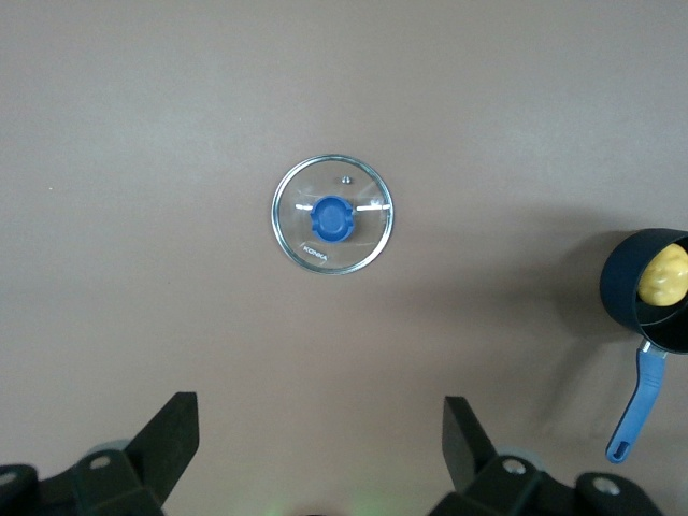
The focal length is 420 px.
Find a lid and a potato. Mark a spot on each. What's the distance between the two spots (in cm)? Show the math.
Lid: pixel (331, 215), depth ≈ 54.9 cm
Potato: pixel (663, 274), depth ≈ 56.3 cm
Offset in the image plane ≈ 45.9 cm
Depth offset = 56.3 - 54.9 = 1.4 cm
Distance = √(offset in the image plane² + depth offset²) = √(45.9² + 1.4²) = 45.9 cm
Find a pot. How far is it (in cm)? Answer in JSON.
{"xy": [622, 291], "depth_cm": 57.5}
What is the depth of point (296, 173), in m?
0.59
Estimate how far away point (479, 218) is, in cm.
60.9
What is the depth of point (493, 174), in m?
0.60
